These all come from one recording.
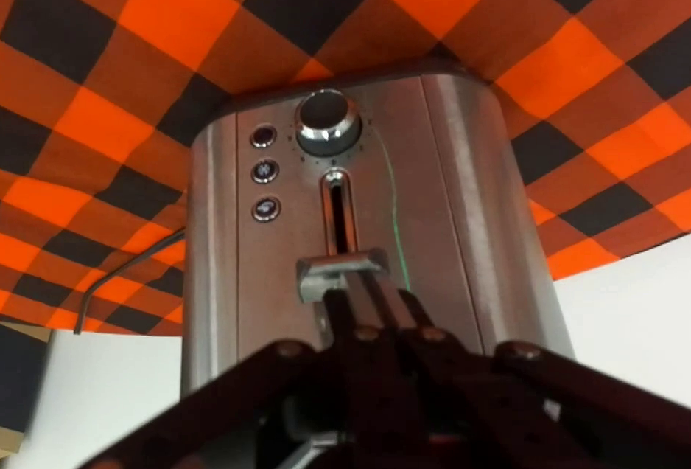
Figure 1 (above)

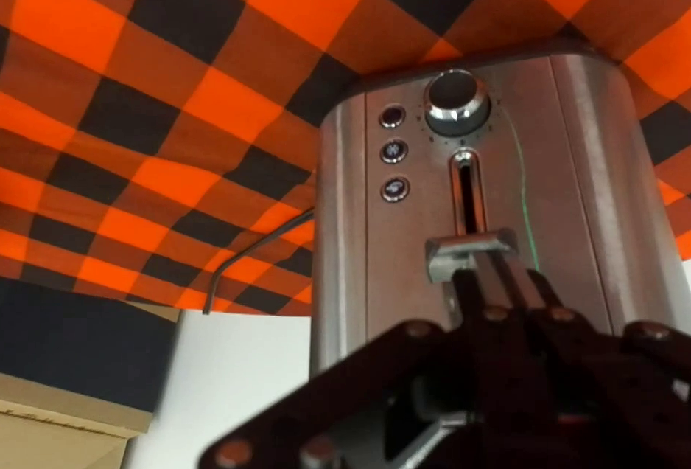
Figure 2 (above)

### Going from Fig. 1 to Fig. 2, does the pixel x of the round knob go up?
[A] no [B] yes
[B]

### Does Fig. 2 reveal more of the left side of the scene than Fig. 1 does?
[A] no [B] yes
[B]

